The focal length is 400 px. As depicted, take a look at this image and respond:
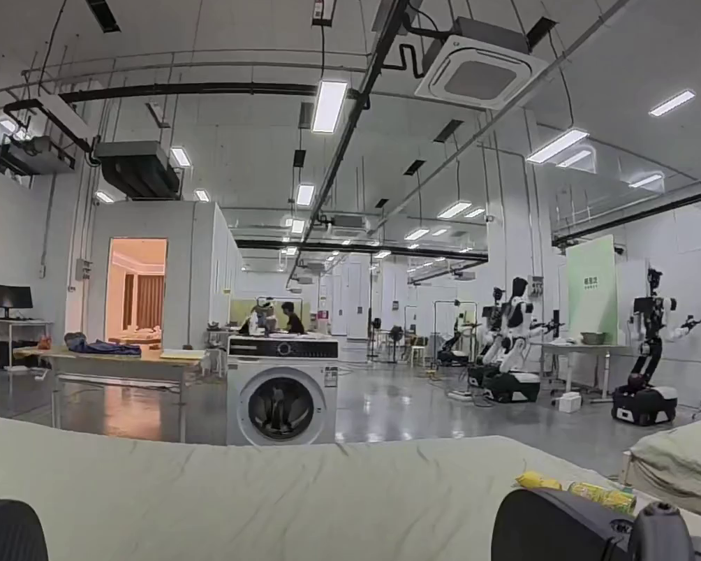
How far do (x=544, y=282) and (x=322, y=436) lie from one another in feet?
21.073

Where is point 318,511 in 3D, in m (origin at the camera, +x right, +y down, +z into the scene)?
(-0.047, 0.436, 0.668)

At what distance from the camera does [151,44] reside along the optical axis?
5159 mm

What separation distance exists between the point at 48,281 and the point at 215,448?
632.9 centimetres

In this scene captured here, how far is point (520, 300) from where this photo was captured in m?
4.888

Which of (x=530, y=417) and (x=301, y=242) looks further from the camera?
(x=301, y=242)

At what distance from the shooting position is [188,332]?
21.131ft

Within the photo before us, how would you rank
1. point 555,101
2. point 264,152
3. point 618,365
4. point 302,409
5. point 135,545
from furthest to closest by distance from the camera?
point 264,152 → point 555,101 → point 618,365 → point 302,409 → point 135,545

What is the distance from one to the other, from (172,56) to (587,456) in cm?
739.7

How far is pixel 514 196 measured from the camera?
23.978 ft

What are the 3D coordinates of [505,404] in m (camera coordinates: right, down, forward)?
(1.976, 1.493, 4.602)

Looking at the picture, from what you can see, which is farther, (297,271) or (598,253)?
(297,271)

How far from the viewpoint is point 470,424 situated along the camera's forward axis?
3745 mm

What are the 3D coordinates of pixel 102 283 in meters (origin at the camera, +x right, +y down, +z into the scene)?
(-4.426, 0.021, 6.194)

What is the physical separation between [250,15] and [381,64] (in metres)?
2.531

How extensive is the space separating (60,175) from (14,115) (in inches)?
60.24

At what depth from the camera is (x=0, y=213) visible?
4.376 m

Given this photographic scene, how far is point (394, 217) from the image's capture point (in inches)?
375.84

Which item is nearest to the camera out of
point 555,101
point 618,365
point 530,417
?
point 530,417

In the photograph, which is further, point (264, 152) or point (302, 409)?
point (264, 152)

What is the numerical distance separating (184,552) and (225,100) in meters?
8.179

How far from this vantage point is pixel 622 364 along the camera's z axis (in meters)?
4.392

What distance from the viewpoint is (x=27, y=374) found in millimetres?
4327
